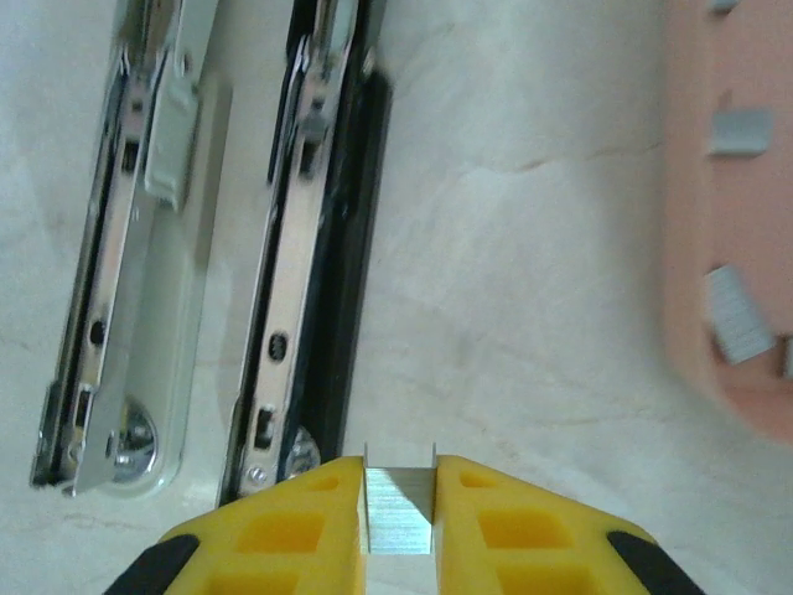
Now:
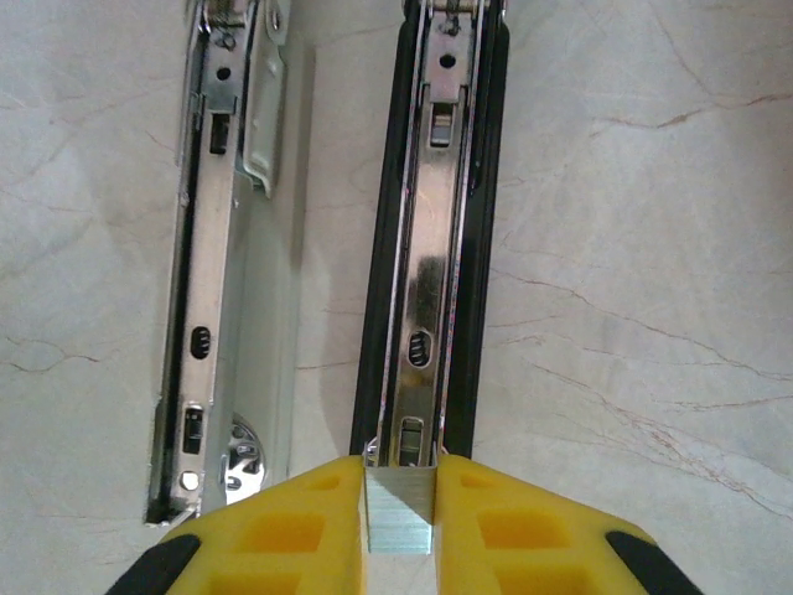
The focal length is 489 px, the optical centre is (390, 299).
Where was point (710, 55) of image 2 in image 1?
[561, 112]
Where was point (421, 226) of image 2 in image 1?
[286, 244]
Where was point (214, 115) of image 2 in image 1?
[128, 141]
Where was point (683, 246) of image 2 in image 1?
[532, 276]
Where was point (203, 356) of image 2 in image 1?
[99, 344]
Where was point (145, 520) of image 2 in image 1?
[30, 482]
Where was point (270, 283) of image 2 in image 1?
[179, 287]
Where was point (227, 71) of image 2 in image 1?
[140, 105]
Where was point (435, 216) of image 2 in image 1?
[297, 236]
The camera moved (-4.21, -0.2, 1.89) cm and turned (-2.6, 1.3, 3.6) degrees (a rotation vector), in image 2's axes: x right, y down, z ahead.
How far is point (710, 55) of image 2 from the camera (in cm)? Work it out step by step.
Match in image 1: (561, 112)
Lens distortion: small
Without the rotation = (561, 112) rotated by (2.6, -1.3, -3.6) degrees = (539, 77)
Shift in x = 539 - 710 = -171 px
Pixels from centre = 539 - 390 = 149 px
Depth = (focal length × move right - pixels from centre × move ahead) / shift = (489 × (-4.21) - 149 × 1.89) / (-171) = (-2058.69 - 281.61) / (-171) = -2340.3 / (-171) = 13.7 cm
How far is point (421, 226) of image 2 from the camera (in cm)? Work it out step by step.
Match in image 1: (286, 244)
Lens distortion: small
Without the rotation = (286, 244) rotated by (2.6, -1.3, -3.6) degrees = (270, 228)
Shift in x = 270 - 421 = -151 px
Pixels from centre = 270 - 390 = -120 px
Depth = (focal length × move right - pixels from centre × move ahead) / shift = (489 × (-4.21) - (-120) × 1.89) / (-151) = (-2058.69 - (-226.8)) / (-151) = -1831.89 / (-151) = 12.1 cm
